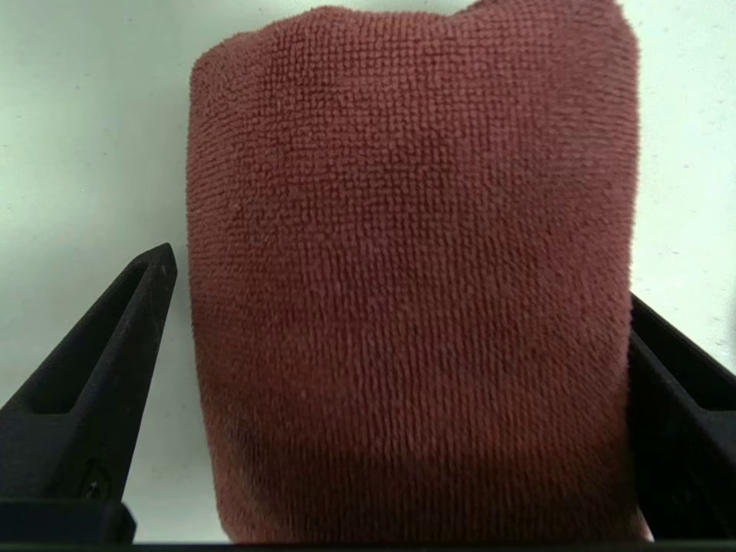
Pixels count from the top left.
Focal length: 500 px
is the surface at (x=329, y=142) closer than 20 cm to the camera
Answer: yes
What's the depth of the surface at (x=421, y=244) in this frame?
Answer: ~8.0 cm
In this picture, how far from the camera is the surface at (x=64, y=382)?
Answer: ~7.6 cm
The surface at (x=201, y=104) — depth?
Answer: ~9.6 cm
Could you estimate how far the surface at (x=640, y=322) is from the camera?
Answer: ~9.8 cm
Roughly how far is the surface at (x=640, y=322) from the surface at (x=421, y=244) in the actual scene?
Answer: ~4.8 cm
